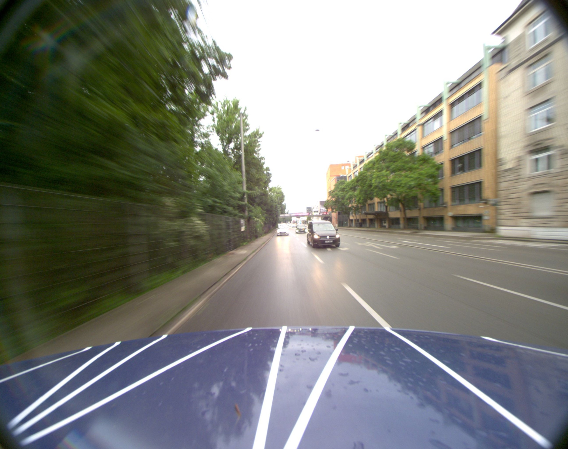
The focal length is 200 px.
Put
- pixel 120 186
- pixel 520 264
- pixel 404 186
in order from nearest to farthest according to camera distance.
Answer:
pixel 120 186
pixel 520 264
pixel 404 186

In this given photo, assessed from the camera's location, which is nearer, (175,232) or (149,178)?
(149,178)

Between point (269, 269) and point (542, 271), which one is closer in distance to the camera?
point (542, 271)

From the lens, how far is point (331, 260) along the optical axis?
8.90 m

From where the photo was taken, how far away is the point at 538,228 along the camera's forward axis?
13346 mm

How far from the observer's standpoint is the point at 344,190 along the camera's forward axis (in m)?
63.5

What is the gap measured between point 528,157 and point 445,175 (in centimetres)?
1471

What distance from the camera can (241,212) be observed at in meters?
16.8

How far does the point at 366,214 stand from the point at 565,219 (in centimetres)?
4545

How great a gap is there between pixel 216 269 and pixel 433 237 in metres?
20.2

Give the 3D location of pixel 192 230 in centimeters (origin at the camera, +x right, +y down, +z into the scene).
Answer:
(-370, 15, 800)

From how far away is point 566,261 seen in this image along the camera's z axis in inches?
139

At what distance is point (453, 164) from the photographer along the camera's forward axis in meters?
29.3

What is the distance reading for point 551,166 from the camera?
14854 millimetres

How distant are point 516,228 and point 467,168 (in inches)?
527

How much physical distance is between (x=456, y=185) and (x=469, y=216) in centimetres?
466

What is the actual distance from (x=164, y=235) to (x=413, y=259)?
9.87 m

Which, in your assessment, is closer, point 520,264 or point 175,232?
point 520,264

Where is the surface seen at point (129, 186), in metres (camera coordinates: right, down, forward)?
(-3.13, -0.80, 4.02)

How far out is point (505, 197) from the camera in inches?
696

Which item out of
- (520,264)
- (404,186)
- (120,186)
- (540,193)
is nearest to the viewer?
(120,186)

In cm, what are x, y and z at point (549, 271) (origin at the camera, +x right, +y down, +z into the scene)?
(501, 85, 378)

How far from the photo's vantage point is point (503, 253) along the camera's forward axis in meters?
9.25
